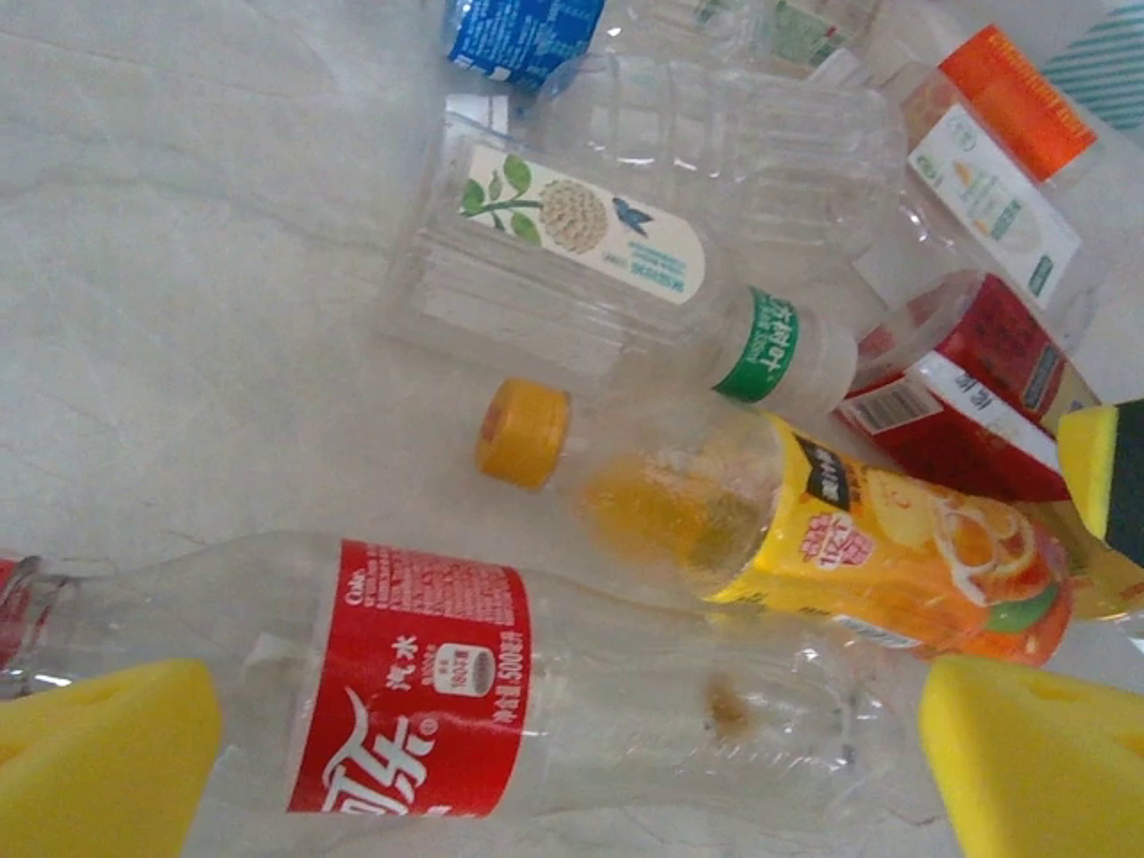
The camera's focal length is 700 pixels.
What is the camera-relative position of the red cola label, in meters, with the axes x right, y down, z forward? (-0.030, 0.052, 0.147)
